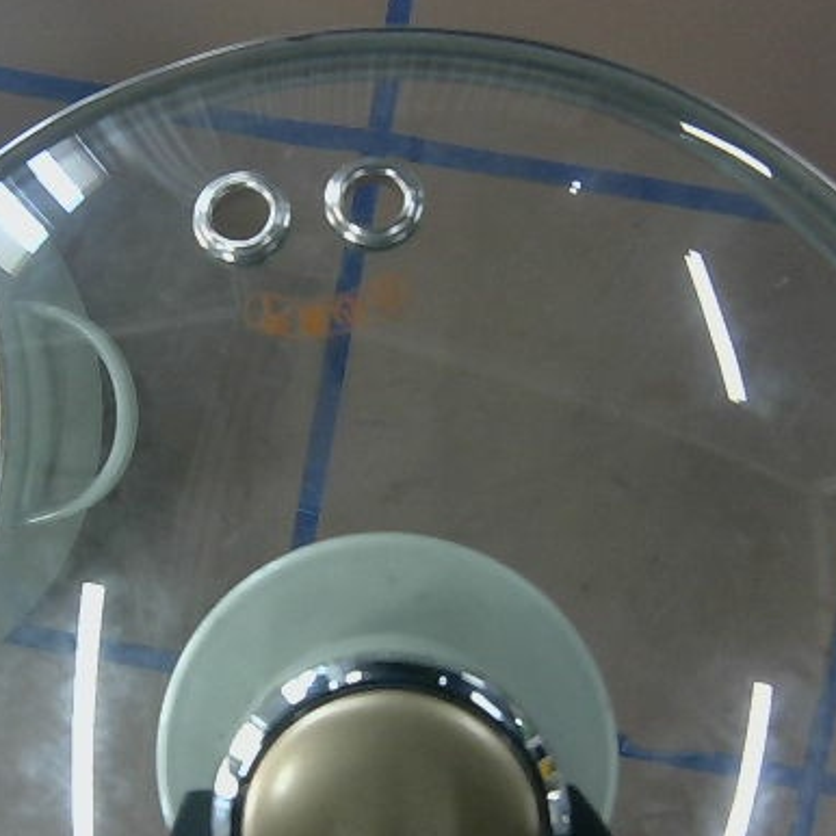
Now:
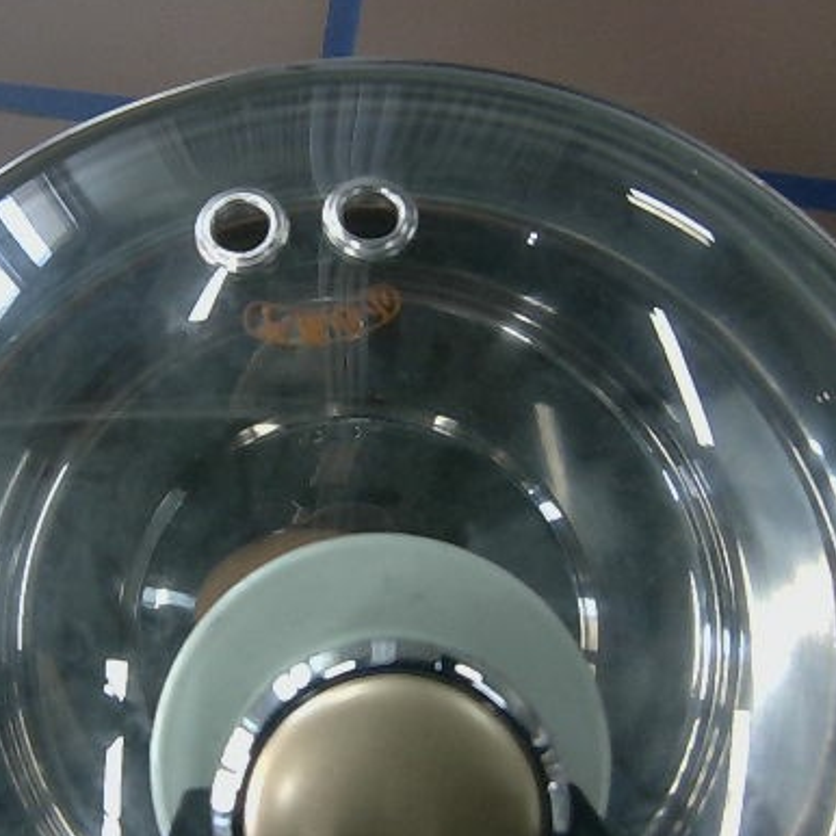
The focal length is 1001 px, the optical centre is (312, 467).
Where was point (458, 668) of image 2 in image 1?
moved
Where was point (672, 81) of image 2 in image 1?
[78, 21]
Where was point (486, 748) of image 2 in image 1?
moved
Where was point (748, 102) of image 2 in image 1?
[132, 40]
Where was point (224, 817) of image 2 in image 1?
moved
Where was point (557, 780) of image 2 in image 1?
moved
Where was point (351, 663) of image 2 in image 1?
moved
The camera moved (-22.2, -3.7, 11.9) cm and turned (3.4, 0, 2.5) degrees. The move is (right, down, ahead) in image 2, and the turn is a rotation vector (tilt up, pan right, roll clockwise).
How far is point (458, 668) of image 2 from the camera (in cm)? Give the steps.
Match in image 1: it moved, so can't triangulate
Depth by eye ~ 13.0 cm
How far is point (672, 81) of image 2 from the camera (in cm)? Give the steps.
Match in image 1: (78, 21)
Lens distortion: small
Corrected for the turn = (78, 21) rotated by (-3.4, 0, -2.5) degrees = (66, 101)
Shift in x = 66 - 672 = -606 px
Pixels from centre = 66 - 312 = -246 px
Depth = (focal length * move right - pixels from centre * move ahead) / shift = (1001 * (-22.2) - (-246) * 11.9) / (-606) = (-22222.2 - (-2927.4)) / (-606) = -19294.8 / (-606) = 31.8 cm
